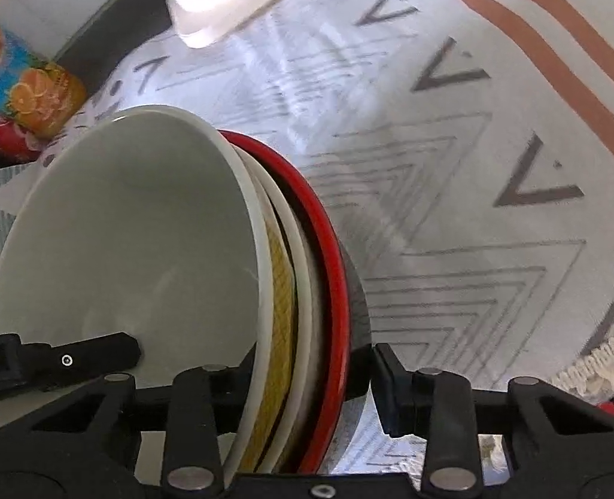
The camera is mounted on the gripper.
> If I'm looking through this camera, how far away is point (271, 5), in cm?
The range from the camera to point (271, 5) is 33.5 cm.
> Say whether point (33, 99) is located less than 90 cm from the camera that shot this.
Yes.
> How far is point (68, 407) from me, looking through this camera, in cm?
Seen from the camera, point (68, 407) lies at a depth of 7.7 cm.
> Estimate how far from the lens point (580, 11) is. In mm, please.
From the lens, point (580, 11) is about 204 mm away.
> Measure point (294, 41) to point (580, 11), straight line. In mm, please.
Point (294, 41) and point (580, 11) are 203 mm apart.
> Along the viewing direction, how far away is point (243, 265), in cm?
Relative to the camera, point (243, 265) sits at a depth of 17.0 cm.
